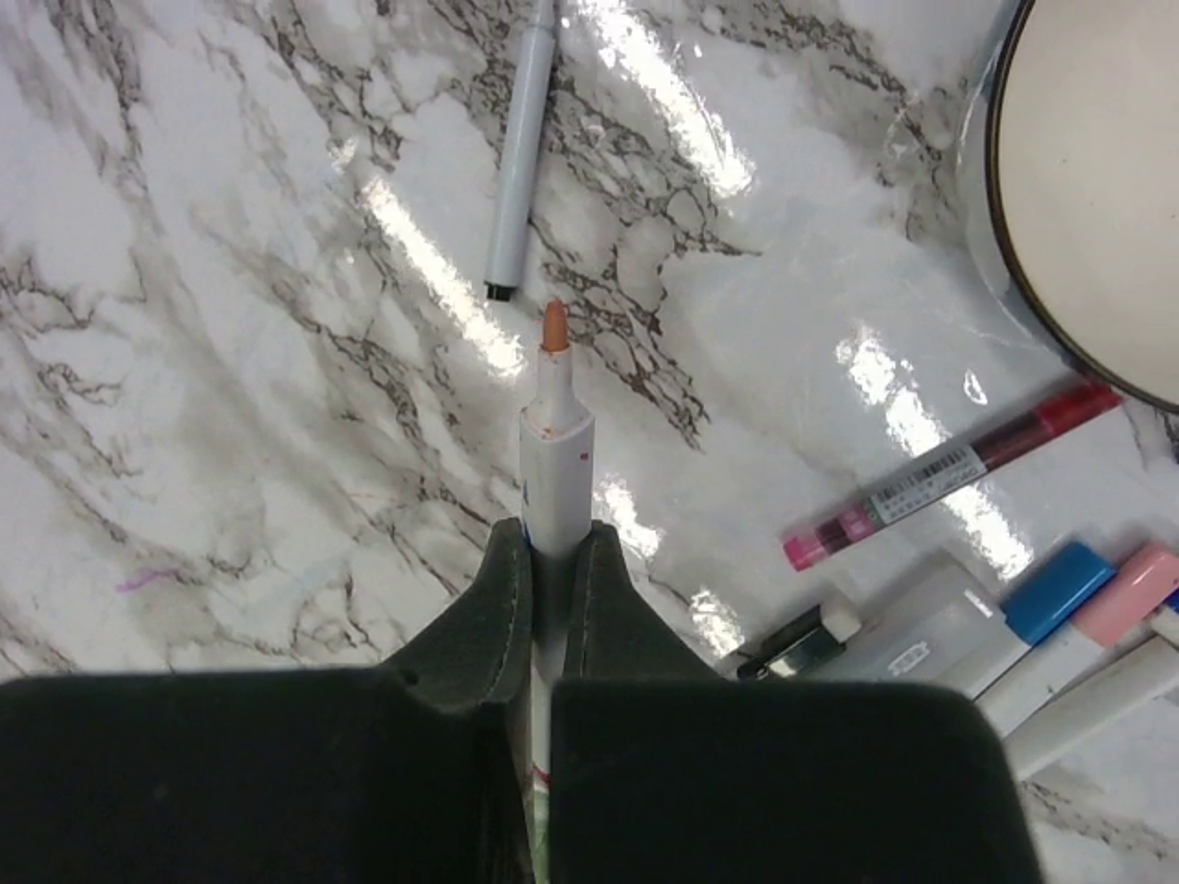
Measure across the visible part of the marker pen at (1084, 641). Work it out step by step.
Physical size ≈ 1.3 cm
Endpoints: (1067, 622), (1099, 658)
Apparent size = √((1099 - 1067)² + (658 - 622)²) = 48 px
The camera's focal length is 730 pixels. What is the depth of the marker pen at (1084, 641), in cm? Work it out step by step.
Distance = focal length · physical size / apparent size = 730 · 1.3 / 48 = 19.8 cm
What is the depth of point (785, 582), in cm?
22.3
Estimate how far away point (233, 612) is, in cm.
27.4
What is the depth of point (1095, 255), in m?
0.173
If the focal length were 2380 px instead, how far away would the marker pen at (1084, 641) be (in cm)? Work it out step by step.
Distance = focal length · physical size / apparent size = 2380 · 1.3 / 48 = 64.5 cm
